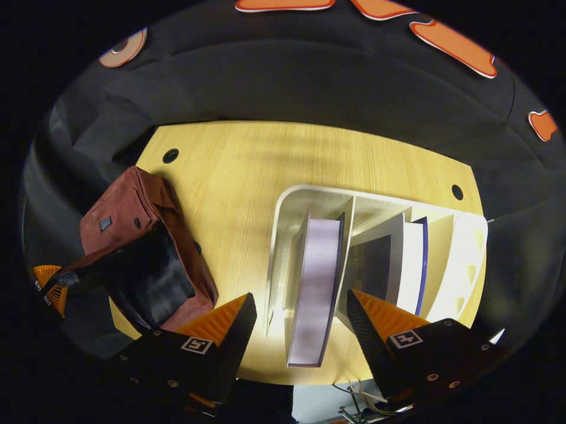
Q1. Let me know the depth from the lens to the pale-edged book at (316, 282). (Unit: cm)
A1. I'd estimate 14.4 cm.

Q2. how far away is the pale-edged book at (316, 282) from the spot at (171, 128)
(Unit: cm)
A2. Close to 57.6 cm.

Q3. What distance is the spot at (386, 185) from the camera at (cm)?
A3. Around 36.9 cm.

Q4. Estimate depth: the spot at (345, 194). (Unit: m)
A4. 0.200 m, roughly.

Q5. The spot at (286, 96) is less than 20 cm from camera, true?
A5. no

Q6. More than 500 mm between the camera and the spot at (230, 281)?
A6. no

